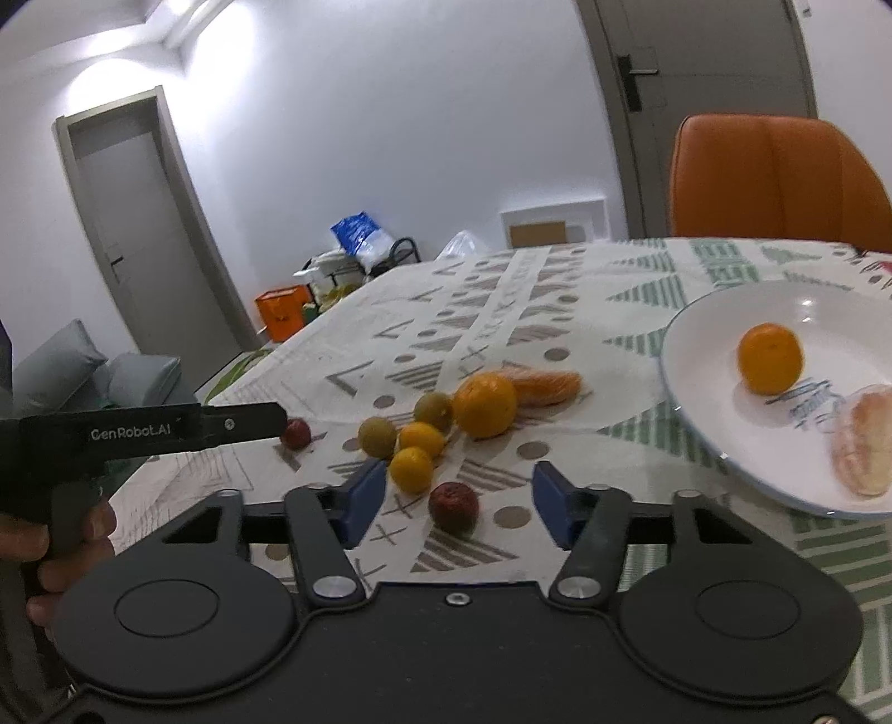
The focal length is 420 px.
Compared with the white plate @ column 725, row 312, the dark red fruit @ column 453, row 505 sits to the left in the photo.
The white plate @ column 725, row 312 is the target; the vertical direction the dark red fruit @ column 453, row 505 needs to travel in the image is up.
